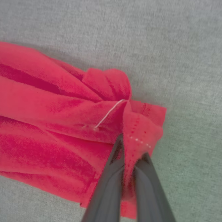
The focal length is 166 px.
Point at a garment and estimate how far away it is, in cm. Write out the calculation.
Pixel: (10, 123)
Edges: (13, 179), (44, 54)
Span in pixels = √((44 - 13)² + (179 - 54)²) = 129 px
True span ≈ 11.4 cm
Depth = focal length × true span / span in pixels = 166 × 11.4 / 129 = 14.7 cm
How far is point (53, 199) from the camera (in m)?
0.150
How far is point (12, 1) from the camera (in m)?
0.154
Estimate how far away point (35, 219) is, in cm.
15.4
